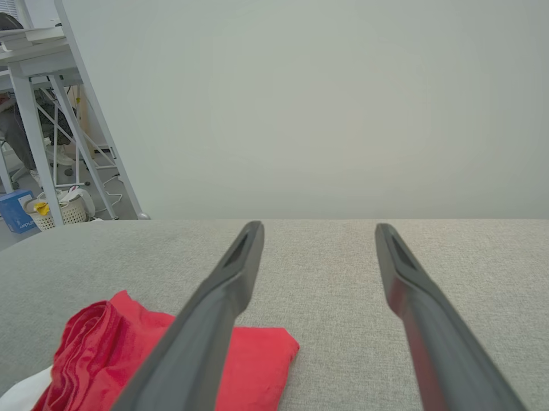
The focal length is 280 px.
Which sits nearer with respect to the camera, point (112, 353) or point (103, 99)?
point (112, 353)

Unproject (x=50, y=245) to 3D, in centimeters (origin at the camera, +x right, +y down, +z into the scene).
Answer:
(-37.8, 6.7, 51.4)

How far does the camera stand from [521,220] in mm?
374

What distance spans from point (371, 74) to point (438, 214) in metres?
0.32

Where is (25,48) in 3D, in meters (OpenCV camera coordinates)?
(-0.725, -0.460, 0.864)

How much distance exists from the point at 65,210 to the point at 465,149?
4.981ft

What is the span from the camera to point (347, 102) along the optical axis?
52.3 centimetres

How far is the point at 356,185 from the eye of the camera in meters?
0.59

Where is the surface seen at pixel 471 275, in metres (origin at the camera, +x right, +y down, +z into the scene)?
(0.214, 0.077, 0.280)

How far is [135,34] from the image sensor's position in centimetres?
58.3

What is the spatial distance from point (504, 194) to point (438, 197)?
128 millimetres

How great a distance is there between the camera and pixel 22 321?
0.34 meters

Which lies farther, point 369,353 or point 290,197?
point 290,197

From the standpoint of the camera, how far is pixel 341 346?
23.6cm

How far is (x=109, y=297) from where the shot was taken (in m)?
0.35

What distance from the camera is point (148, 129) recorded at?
0.66 m

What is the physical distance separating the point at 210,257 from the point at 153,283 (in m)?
0.07

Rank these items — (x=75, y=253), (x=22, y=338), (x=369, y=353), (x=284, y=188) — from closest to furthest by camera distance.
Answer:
(x=369, y=353)
(x=22, y=338)
(x=75, y=253)
(x=284, y=188)

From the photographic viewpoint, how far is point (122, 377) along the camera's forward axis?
0.728 feet

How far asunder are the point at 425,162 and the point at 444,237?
0.23m

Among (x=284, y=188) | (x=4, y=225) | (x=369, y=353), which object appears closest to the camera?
(x=369, y=353)

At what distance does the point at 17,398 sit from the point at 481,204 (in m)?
0.71
